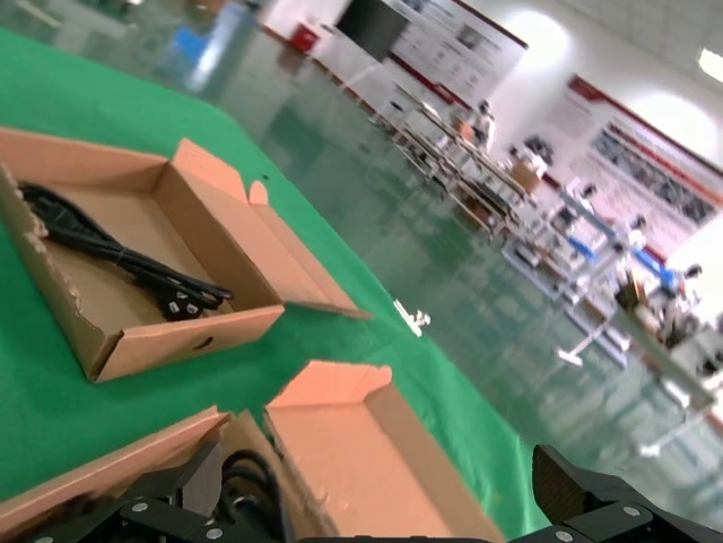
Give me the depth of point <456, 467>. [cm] 50.8 cm
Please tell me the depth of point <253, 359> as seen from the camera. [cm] 45.5 cm
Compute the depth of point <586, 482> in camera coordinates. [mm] 115 mm
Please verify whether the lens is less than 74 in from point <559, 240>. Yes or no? no
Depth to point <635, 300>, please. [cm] 277.7 cm
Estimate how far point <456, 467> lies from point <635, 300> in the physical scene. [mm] 2783 mm
